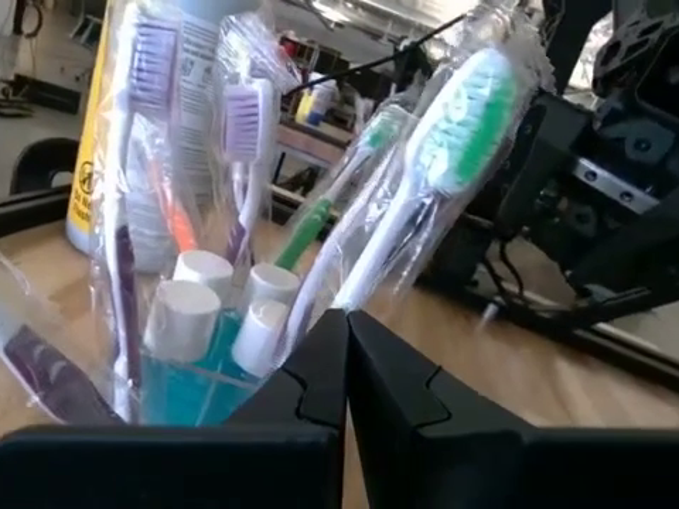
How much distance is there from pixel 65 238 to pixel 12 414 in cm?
19.0

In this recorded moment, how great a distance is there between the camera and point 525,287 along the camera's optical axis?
613 mm

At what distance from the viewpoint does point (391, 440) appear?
69 millimetres

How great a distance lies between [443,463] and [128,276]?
11.6 cm

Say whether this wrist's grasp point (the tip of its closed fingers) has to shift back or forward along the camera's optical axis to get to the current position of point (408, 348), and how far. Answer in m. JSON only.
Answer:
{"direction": "back", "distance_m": 0.025}

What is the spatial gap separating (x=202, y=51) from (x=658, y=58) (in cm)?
24.9

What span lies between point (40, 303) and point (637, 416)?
0.521 meters

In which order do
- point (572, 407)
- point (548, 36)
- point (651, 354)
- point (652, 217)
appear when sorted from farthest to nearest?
point (651, 354), point (548, 36), point (572, 407), point (652, 217)

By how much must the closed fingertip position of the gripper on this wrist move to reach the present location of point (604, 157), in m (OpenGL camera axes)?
(0.137, 0.070, -0.140)

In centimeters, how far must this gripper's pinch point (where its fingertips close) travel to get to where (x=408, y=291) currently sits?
41.3

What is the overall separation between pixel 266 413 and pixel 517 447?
0.110 ft

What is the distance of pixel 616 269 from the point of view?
0.219 metres

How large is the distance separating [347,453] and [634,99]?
237 millimetres

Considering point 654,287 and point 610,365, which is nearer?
point 654,287

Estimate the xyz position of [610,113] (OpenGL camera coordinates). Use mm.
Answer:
(139, 73, -248)

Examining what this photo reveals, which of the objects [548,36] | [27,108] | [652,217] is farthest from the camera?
[27,108]

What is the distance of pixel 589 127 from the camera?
251 millimetres

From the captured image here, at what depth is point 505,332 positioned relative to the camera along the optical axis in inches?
20.98

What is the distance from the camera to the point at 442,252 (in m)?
0.559

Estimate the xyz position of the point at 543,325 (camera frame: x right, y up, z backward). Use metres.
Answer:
(0.244, -0.086, -0.570)

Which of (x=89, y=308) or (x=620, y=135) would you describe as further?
(x=89, y=308)

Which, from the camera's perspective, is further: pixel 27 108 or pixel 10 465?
pixel 27 108

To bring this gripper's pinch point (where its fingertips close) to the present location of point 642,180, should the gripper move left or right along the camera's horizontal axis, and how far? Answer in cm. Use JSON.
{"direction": "right", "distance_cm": 15.2}

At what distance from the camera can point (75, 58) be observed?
12.189ft

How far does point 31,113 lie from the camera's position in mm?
3210

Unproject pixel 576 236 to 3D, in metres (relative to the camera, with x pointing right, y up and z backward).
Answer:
(0.128, 0.009, -0.259)

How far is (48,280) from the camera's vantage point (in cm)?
28.5
